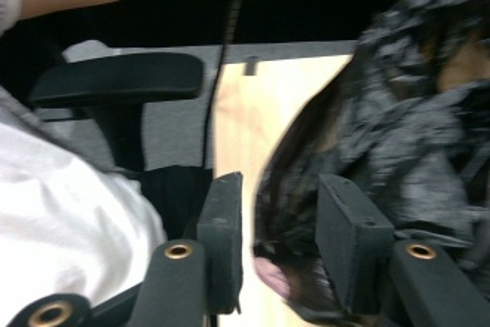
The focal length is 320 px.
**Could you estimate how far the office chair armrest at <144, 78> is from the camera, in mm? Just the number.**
470

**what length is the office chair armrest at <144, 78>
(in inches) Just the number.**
10.1

